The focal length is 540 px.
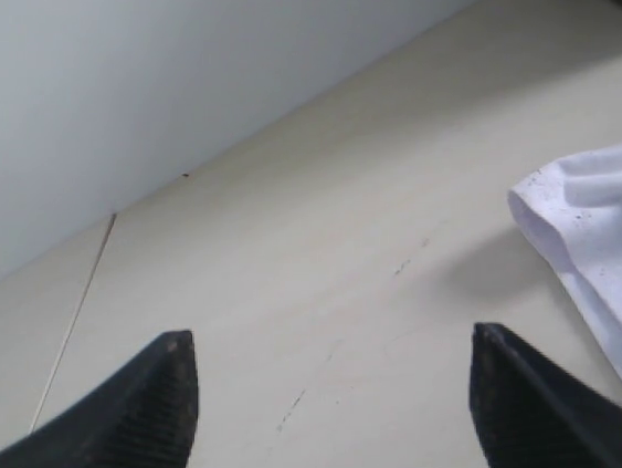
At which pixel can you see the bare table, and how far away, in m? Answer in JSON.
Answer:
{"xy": [306, 201], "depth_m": 0.505}

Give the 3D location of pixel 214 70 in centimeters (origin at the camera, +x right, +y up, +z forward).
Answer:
(-11.1, 18.8, 62.7)

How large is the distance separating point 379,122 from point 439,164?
0.120 meters

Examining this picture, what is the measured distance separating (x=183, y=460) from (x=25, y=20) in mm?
595

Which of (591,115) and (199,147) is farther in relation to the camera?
(199,147)

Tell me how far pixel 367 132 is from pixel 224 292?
210mm

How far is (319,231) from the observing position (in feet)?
1.507

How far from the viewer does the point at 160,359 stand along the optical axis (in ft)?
0.332

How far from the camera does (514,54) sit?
1.611 feet

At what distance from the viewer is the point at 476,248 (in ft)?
1.149

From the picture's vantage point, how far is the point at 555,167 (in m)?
0.362

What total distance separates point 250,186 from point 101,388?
50.5 centimetres

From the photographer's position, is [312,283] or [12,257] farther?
[12,257]

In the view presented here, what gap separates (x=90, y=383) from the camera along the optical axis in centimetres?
48.6

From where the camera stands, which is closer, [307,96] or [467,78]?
[467,78]

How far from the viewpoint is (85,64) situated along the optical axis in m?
0.608

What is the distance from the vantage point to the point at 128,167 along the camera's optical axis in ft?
2.293

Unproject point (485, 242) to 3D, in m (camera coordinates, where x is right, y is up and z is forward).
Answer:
(0.113, -0.006, 0.349)
